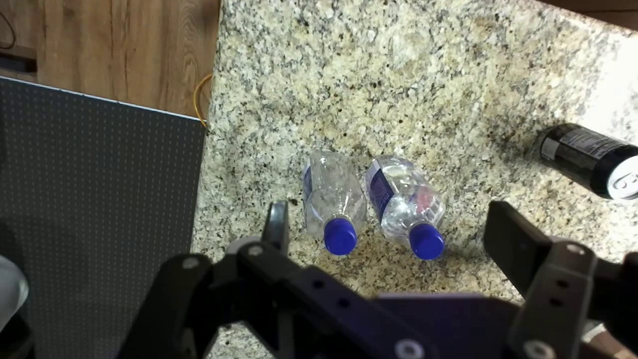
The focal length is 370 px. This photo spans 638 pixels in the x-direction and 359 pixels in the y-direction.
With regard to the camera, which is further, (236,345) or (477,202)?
(477,202)

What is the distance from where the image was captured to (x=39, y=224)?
1.442m

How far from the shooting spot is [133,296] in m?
1.600

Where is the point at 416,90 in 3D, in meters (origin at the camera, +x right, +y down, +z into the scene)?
(0.121, -0.114, 0.464)

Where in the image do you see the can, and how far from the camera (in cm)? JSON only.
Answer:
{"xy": [585, 157], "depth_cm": 41.8}

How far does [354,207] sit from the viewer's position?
0.368m

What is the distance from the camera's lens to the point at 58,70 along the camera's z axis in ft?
4.027

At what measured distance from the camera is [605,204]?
0.545m

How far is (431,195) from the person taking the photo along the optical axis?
386mm

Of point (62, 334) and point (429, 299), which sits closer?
point (429, 299)

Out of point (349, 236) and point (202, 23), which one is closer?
point (349, 236)

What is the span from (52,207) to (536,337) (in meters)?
1.727

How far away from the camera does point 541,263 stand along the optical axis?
0.126m

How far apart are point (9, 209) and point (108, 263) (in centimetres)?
41.0

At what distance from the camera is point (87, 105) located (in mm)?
1273

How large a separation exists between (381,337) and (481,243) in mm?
547

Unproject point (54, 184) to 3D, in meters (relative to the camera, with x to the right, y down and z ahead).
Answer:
(-1.007, 0.014, 1.379)

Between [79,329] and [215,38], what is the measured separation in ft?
4.713
